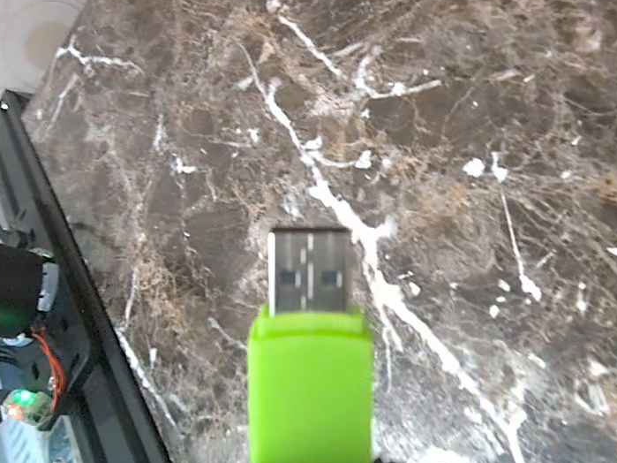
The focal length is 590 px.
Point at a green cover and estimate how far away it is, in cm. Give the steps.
Pixel: (309, 350)
Edge pixels: (251, 454), (372, 454)
Size in pixels = 372 - 251 = 121 px
True size: about 1.8 cm
Depth = focal length * true size / size in pixels = 590 * 1.8 / 121 = 8.8 cm
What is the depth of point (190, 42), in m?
0.463
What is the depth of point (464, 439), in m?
0.233
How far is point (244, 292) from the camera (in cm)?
33.6
